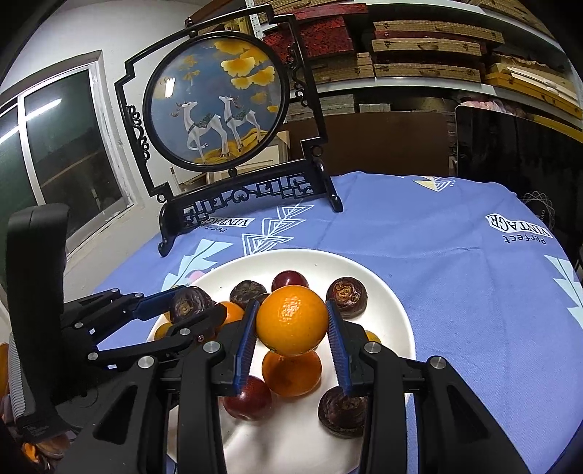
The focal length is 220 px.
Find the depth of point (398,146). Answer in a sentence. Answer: I'd say 35.2 inches.
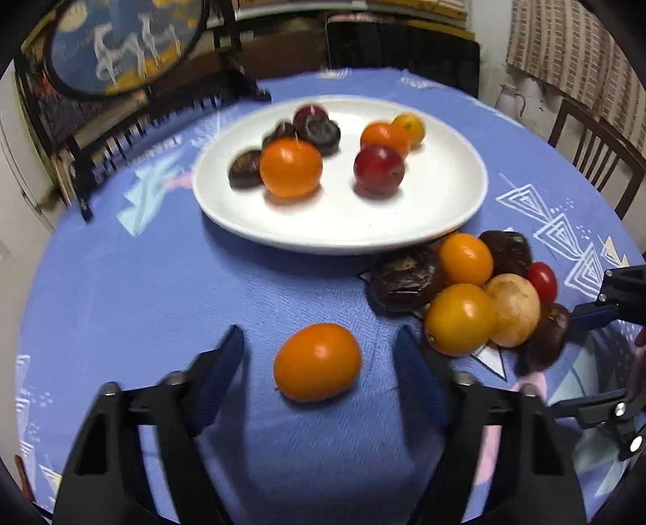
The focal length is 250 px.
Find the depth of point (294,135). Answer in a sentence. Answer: I'd say 8.3 inches.
